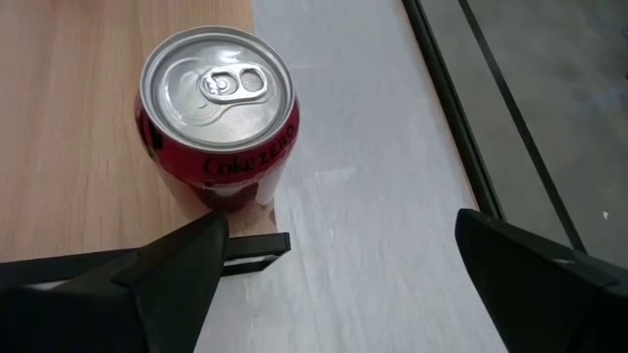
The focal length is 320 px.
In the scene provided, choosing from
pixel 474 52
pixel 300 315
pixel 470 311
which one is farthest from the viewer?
pixel 474 52

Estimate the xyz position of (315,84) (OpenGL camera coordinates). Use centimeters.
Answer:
(0.1, 13.4, -46.6)

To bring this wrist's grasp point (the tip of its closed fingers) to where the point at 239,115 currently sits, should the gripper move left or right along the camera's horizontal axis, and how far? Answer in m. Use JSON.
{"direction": "left", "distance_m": 0.037}

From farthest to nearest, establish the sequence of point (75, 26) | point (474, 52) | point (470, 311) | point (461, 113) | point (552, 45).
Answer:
point (552, 45), point (474, 52), point (461, 113), point (470, 311), point (75, 26)

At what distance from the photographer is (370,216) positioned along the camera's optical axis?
411mm

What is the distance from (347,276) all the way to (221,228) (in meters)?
0.300

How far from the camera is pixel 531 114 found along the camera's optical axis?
178.2 cm

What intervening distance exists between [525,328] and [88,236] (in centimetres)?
23.0

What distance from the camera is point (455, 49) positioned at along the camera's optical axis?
1763 mm

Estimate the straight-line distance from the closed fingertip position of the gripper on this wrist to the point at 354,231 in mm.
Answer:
295

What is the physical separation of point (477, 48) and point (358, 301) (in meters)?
1.948

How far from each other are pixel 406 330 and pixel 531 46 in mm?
2293

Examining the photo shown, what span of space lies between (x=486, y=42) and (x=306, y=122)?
1950mm

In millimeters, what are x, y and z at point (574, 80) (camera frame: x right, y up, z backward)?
(1608, 598, -1977)

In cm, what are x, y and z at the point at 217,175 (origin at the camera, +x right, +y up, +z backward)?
(-3.5, 0.1, -11.7)

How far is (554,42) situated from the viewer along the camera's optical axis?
2.077m

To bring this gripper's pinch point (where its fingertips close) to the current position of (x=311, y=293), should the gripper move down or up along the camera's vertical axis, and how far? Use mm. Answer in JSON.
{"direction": "down", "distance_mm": 111}

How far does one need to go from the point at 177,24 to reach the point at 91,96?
94 mm

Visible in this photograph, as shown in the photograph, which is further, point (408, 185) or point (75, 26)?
point (408, 185)

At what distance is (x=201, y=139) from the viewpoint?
4.32 inches

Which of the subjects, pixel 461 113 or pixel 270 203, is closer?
pixel 270 203

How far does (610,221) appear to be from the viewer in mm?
1629

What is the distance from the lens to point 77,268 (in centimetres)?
16.5

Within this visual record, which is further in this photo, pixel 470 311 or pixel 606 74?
pixel 606 74

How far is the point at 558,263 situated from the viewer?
0.068 meters

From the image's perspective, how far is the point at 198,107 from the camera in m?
0.112

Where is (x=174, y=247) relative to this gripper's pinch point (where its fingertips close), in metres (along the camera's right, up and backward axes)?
(-0.045, 0.001, 0.031)
